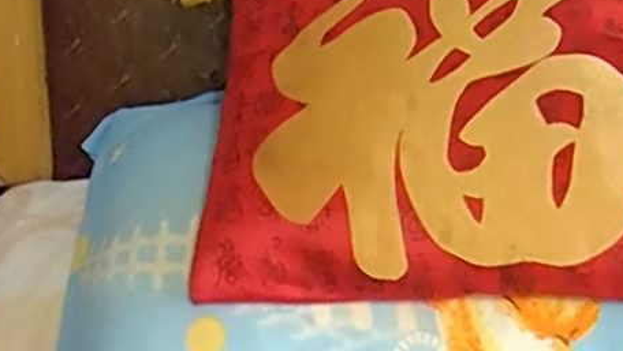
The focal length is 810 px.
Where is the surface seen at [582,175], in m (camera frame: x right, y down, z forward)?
(0.203, -0.001, 0.626)

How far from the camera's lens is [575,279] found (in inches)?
24.29

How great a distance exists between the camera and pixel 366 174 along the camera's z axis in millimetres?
602

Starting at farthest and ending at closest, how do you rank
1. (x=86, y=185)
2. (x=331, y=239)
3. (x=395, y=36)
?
(x=86, y=185)
(x=395, y=36)
(x=331, y=239)

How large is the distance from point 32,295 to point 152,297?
15.3cm

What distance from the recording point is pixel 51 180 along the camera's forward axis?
2.738 ft

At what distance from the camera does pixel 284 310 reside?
60.9 cm

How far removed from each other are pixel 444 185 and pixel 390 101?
0.08 metres

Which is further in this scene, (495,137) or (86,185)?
(86,185)

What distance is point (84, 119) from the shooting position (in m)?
0.82

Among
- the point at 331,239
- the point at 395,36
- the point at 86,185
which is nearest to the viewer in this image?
the point at 331,239

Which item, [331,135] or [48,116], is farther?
[48,116]

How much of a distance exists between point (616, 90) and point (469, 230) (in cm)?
17.9

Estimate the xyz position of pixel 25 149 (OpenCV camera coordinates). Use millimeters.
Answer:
(-304, -27, 842)

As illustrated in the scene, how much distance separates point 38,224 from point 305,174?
1.051 feet

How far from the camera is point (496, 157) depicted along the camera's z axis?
0.62 m

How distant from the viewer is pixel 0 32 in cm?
81.5

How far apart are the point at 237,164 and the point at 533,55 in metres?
0.26

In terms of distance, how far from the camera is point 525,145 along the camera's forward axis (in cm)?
62.8

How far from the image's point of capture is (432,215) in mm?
601

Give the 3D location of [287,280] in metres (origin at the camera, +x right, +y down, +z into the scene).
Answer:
(-0.018, 0.077, 0.603)

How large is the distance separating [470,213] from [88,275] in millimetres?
318
